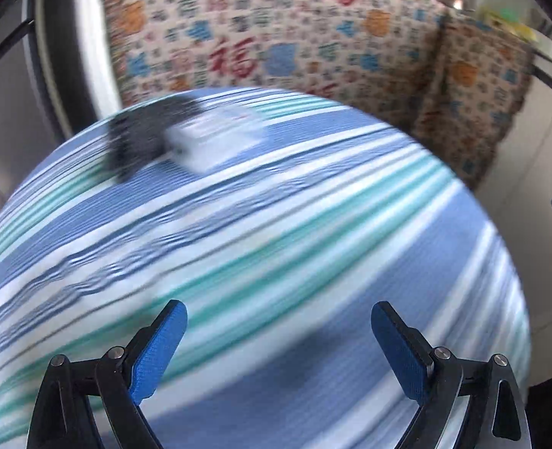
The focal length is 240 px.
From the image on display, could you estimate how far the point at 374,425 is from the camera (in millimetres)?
83

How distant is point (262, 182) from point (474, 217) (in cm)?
23.4

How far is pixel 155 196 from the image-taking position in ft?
0.592

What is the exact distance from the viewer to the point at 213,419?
0.085m

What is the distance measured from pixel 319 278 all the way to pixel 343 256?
25 millimetres

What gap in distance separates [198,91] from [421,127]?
2.334 feet

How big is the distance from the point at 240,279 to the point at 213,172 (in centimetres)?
10.8

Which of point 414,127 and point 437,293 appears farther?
point 414,127

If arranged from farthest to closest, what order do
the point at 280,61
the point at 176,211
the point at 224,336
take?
the point at 280,61, the point at 176,211, the point at 224,336

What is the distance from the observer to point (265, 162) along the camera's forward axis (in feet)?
0.706

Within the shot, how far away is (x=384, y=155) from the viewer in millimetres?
246

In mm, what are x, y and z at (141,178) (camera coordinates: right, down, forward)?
(-128, -45, 195)

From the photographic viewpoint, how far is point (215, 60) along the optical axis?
460mm

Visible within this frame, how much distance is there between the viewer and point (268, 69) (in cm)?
51.2

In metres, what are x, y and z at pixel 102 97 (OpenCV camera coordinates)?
(-0.415, -0.313, 0.391)

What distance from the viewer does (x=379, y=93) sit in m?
0.617

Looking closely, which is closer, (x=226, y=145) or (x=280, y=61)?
(x=226, y=145)

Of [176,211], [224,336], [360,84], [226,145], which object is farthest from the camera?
[360,84]

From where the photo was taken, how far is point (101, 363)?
2.14 inches

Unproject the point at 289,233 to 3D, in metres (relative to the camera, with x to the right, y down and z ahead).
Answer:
(0.009, 0.006, 0.163)

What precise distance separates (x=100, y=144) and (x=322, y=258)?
0.316 m

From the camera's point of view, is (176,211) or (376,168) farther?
(376,168)

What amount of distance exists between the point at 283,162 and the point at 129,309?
0.585 ft
